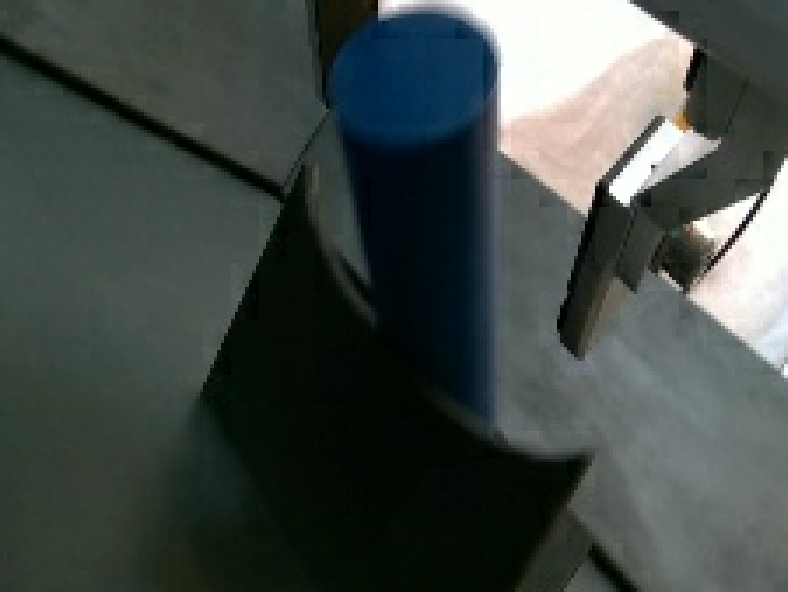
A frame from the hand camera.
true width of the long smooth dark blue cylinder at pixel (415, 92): 3.5 centimeters
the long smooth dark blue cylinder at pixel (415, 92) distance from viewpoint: 12.4 centimeters
